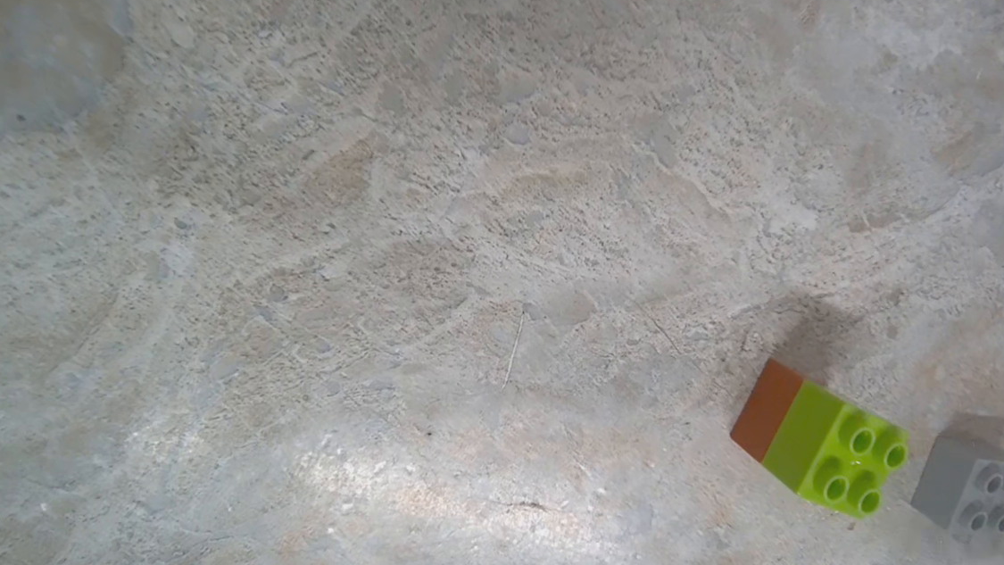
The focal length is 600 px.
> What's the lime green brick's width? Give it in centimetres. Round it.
4 centimeters
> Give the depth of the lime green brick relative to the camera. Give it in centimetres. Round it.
19 centimeters
